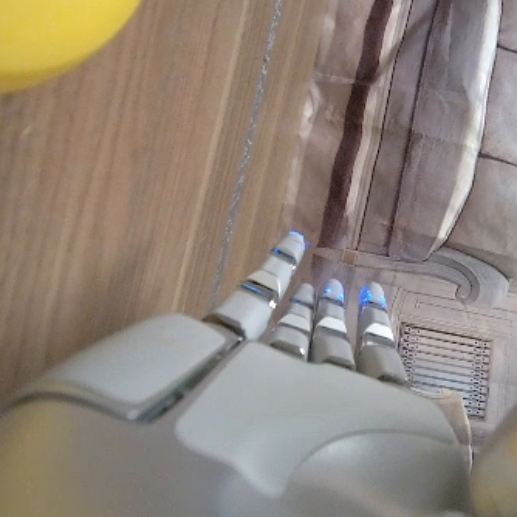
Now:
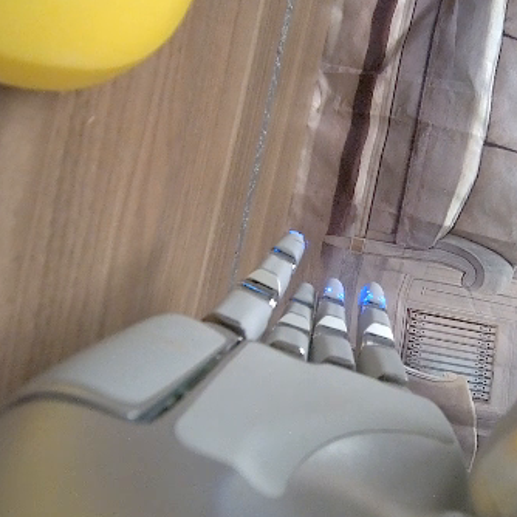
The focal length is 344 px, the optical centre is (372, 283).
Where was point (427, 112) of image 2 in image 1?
[421, 122]
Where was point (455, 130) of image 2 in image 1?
[449, 142]
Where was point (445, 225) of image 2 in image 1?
[438, 237]
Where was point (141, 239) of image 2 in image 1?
[99, 261]
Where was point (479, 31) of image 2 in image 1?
[473, 42]
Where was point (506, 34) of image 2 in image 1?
[501, 46]
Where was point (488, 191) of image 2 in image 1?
[482, 203]
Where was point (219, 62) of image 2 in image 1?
[194, 69]
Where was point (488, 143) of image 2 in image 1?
[482, 154]
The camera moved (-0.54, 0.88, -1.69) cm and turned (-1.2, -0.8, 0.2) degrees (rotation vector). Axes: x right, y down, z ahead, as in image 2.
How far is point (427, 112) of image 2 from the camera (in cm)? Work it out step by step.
In image 1: (421, 122)
Lens distortion: small, but non-square pixels can throw off triangulation
Depth ≈ 58.3 cm
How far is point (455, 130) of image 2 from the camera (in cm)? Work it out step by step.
In image 1: (449, 142)
Lens distortion: small, but non-square pixels can throw off triangulation
Depth ≈ 57.9 cm
